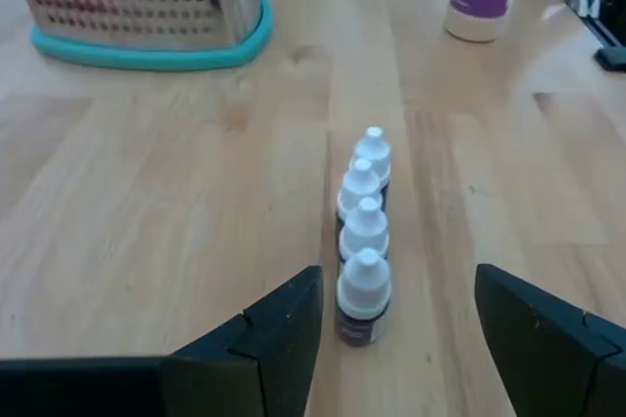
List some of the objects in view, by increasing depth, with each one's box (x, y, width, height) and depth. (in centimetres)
1. small white-capped bottle: [336, 248, 56, 98]; 11.3 cm
2. small white-capped bottle: [339, 198, 51, 64]; 12.6 cm
3. small white-capped bottle: [337, 159, 46, 63]; 14.0 cm
4. small white-capped bottle: [352, 126, 39, 81]; 14.8 cm
5. beige plastic basket: [27, 0, 234, 51]; 23.4 cm

